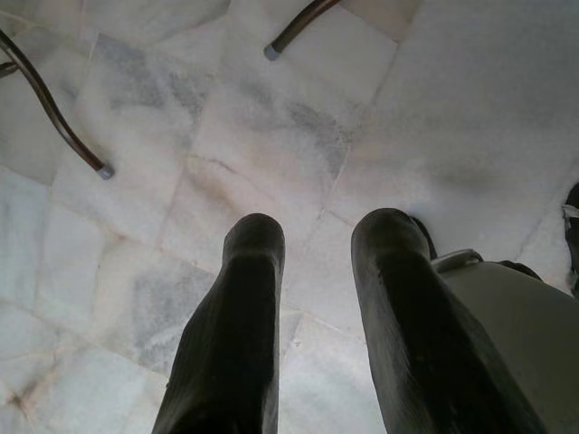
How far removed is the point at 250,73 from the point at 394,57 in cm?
21.8

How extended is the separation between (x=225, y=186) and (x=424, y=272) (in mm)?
553

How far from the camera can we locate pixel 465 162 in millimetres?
522

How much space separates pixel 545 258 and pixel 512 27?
317 mm

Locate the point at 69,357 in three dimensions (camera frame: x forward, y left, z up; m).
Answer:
(0.696, 0.425, -0.270)

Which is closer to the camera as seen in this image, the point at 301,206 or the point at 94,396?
the point at 301,206

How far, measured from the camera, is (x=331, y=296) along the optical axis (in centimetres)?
58.3

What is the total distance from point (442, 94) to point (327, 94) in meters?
0.163

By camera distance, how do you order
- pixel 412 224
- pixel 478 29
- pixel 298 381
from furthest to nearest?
pixel 298 381 → pixel 478 29 → pixel 412 224

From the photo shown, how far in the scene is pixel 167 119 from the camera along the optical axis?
613mm

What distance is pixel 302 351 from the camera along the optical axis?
23.62 inches

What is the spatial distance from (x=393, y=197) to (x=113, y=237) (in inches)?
19.10

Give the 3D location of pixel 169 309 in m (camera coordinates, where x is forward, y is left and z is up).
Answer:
(0.645, 0.216, -0.165)

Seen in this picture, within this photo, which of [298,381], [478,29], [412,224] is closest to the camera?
[412,224]

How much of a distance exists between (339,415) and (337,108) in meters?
0.486

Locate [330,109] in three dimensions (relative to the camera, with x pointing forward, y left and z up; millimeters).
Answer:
(556, -56, 159)

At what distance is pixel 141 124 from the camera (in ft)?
2.042

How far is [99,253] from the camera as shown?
662 mm

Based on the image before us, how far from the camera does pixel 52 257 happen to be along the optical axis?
0.681 m

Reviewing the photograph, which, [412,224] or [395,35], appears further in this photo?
[395,35]

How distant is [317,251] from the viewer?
1.908 feet

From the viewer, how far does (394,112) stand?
536 millimetres
